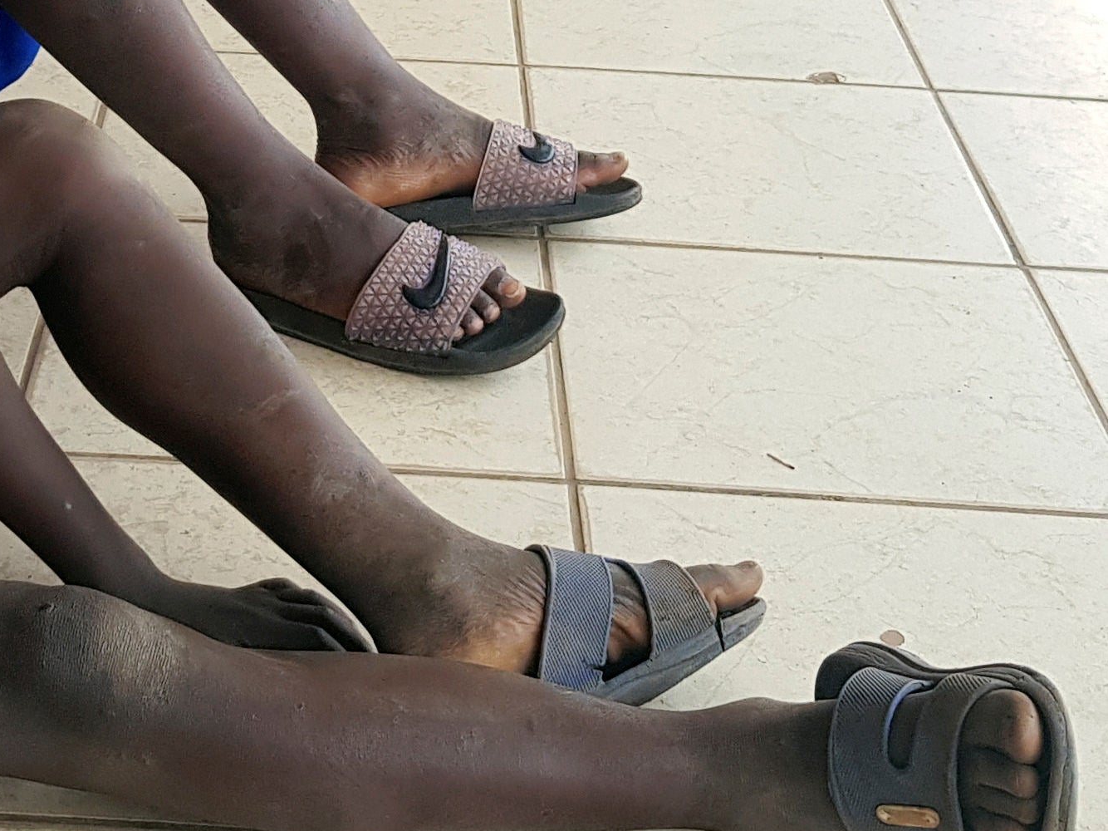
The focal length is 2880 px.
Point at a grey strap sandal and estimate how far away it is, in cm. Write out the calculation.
Pixel: (422, 313)
Edges: (253, 306), (561, 317)
Span in the image = √((561 - 253)² + (317 - 306)²) = 308 px
True span ≈ 21.2 cm
Depth = focal length × true span / span in the image = 2880 × 21.2 / 308 = 198.2 cm
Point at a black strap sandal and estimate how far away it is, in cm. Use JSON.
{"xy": [932, 765], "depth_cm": 156.6}
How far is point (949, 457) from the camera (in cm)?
195.2
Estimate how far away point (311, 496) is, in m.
1.66
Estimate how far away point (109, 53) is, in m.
1.83
